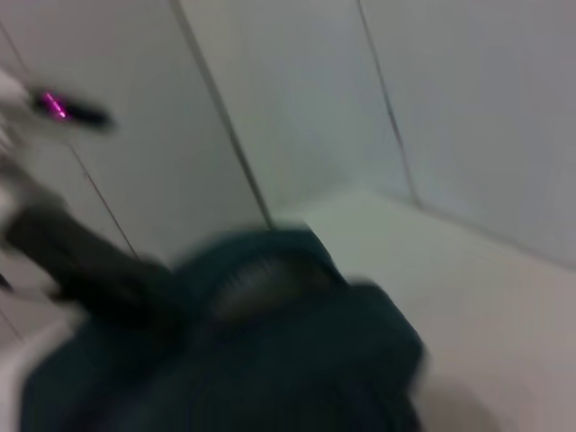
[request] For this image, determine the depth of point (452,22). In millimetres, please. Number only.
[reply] 454
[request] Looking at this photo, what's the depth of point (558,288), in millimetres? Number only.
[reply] 483
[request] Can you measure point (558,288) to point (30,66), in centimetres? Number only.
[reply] 114.6
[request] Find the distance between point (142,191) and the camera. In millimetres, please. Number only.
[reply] 1397
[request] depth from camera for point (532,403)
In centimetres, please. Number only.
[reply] 39.1
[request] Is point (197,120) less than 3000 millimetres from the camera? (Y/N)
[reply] Y.
